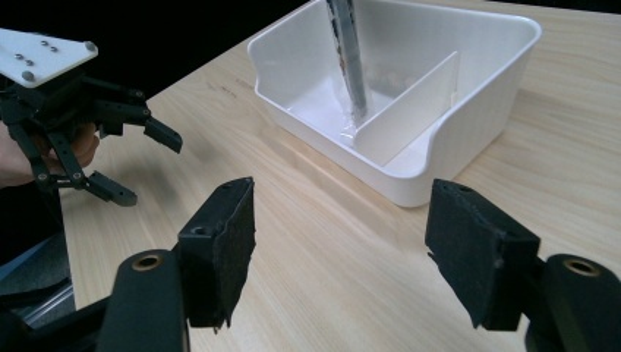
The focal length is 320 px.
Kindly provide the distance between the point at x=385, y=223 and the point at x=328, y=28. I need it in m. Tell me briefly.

From the point at x=385, y=223 to the point at x=328, y=28 it is 0.250m.

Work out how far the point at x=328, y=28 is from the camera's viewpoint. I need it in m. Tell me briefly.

The point at x=328, y=28 is at a depth of 0.378m.

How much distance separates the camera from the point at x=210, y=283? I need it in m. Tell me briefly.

The z-distance from the camera to the point at x=210, y=283 is 0.069m.

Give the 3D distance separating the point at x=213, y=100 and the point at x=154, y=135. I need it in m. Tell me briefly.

The point at x=213, y=100 and the point at x=154, y=135 are 0.161m apart.

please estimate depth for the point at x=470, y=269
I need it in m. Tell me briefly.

The distance from the camera to the point at x=470, y=269 is 0.077m.

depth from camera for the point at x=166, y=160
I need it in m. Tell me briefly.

Seen from the camera, the point at x=166, y=160 lies at a depth of 0.403m.

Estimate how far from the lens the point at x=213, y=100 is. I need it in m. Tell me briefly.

The distance between the lens and the point at x=213, y=100 is 0.470m.

